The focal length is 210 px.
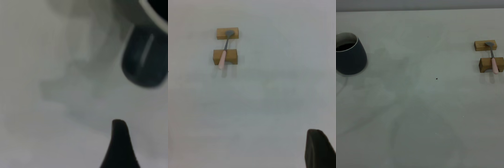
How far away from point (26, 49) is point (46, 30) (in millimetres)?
74

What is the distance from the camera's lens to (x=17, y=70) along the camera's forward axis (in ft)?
1.937

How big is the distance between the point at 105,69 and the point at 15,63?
0.800 feet

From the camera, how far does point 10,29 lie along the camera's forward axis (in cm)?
55.4

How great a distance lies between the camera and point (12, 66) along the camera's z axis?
1.927 feet

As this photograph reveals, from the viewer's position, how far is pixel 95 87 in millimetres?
601

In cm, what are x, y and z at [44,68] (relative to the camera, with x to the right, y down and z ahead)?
(-10.6, -4.2, 58.7)

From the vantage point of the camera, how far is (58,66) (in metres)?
0.584

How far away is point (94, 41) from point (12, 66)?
23.1cm

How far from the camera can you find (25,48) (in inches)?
22.42

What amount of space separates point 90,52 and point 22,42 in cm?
17.9

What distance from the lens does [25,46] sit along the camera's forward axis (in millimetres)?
567

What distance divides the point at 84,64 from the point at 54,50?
0.286ft

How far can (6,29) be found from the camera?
554 millimetres

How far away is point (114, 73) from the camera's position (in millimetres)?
585

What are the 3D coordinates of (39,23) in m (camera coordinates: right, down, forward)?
(-0.111, -0.153, 0.546)

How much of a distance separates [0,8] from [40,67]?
0.566 ft

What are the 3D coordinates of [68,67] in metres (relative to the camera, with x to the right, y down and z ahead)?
(-0.041, -0.046, 0.584)
